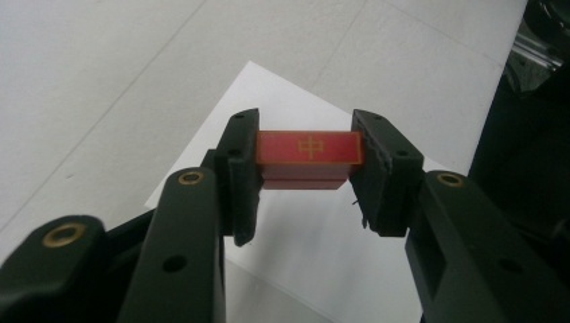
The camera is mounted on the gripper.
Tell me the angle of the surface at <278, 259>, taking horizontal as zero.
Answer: 0°
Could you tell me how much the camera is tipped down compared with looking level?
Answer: 71°
